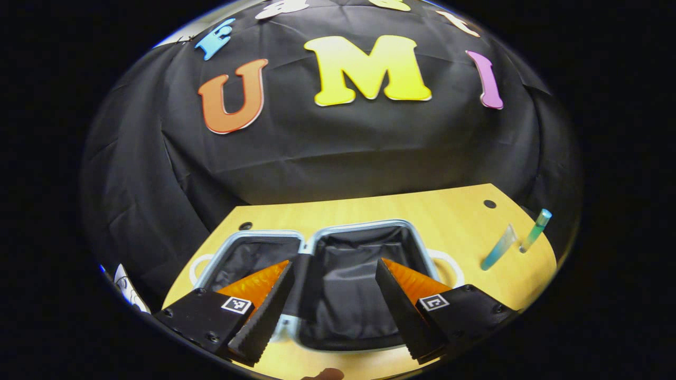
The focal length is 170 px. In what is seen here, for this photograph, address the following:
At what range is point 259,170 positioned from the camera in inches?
20.25

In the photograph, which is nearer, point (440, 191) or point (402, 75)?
point (402, 75)

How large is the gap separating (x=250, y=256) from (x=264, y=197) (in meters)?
0.305

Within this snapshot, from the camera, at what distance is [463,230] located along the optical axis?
332 millimetres

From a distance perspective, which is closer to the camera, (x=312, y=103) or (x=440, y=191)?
(x=312, y=103)

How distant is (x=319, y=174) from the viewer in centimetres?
51.6

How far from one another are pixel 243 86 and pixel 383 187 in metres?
0.600

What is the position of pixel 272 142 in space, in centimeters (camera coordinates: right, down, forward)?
(-19.6, -17.3, 46.4)

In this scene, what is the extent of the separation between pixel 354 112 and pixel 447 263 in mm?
473

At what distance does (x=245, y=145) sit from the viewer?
1.537ft

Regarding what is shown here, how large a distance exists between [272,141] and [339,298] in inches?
19.38

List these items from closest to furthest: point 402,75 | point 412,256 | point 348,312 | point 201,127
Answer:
point 348,312 → point 412,256 → point 402,75 → point 201,127

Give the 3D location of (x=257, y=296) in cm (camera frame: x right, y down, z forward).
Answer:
(-5.0, 7.6, 7.8)

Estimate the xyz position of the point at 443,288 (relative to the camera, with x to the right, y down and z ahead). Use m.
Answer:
(0.071, 0.073, 0.077)

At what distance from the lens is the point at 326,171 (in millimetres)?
509

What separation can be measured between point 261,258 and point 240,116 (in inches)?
18.66

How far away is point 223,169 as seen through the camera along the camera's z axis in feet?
1.665

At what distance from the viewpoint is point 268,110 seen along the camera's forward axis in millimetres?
412

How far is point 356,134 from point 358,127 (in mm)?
23

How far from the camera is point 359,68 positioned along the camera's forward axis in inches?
12.91

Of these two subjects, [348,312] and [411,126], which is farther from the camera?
[411,126]

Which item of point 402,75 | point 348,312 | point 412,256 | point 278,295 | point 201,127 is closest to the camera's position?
point 278,295

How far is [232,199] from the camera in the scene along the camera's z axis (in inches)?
23.52
